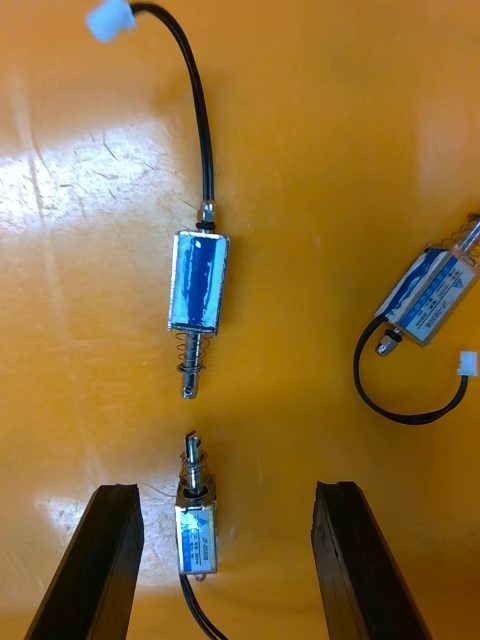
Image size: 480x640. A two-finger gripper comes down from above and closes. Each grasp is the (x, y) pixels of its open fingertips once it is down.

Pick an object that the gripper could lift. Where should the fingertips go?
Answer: [[146, 493], [245, 491]]

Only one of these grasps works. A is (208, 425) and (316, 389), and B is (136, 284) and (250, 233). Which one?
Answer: B

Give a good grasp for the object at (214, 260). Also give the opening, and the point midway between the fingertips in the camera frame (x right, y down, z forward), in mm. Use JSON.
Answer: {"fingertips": [[136, 293], [254, 309]], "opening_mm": 39, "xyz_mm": [-11, -3, 127]}

